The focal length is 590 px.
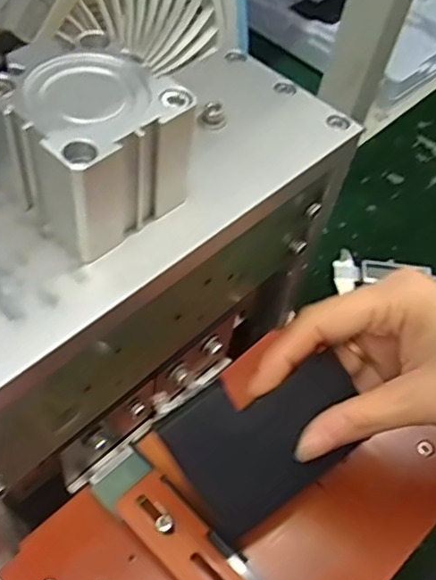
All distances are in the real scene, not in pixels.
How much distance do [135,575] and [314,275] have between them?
34.6 cm

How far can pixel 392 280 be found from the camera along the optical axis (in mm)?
252

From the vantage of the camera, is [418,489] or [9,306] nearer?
[9,306]

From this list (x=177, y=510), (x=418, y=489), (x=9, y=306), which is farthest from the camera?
(x=418, y=489)

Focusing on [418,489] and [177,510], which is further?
[418,489]

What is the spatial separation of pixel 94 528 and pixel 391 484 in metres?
0.16

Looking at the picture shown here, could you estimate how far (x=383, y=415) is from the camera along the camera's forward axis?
0.809ft

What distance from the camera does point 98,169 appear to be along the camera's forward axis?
0.18 m

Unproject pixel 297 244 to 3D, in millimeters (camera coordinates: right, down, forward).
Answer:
(38, -19, 309)

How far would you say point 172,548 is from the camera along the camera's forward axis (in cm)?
26.3

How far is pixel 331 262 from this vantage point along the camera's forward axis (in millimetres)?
553

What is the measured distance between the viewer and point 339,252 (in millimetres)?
563

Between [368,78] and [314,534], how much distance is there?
43.5 centimetres

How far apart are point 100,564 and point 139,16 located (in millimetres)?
357

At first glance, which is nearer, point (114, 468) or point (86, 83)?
point (86, 83)

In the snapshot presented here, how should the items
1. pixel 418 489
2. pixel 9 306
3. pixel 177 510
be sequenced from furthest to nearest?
pixel 418 489
pixel 177 510
pixel 9 306

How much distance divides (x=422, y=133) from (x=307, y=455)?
531 millimetres

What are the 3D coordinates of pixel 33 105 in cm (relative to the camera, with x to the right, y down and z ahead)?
(-5.9, -5.6, 19.3)

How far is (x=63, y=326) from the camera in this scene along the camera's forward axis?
0.19 m

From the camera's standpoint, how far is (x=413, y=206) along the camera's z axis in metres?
0.63

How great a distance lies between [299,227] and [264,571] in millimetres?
175

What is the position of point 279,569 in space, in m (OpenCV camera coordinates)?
(0.031, 0.142, 0.280)

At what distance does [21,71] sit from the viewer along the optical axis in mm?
203
